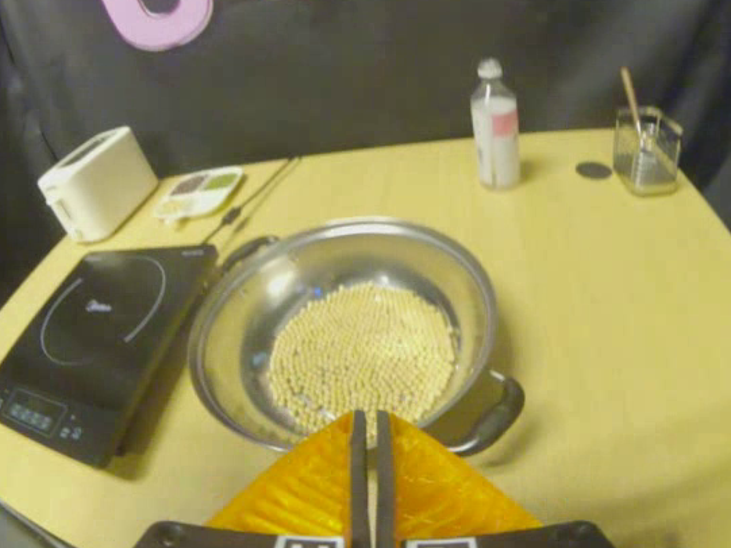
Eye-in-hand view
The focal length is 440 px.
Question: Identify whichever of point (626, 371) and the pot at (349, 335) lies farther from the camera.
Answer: The pot at (349, 335) sits farther back.

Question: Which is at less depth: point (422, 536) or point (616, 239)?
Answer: Point (422, 536), I think.

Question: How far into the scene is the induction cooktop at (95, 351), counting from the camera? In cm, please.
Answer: 39.7 cm from the camera.

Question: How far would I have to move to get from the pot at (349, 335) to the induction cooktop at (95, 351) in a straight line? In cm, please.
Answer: 27.8 cm or so.

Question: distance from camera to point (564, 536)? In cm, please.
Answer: It's 6.5 cm away.

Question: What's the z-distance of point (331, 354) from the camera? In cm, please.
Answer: 39.5 cm, roughly.

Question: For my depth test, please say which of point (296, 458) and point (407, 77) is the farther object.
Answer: Point (407, 77) is farther.

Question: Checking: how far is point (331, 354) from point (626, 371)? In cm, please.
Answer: Approximately 26.7 cm.

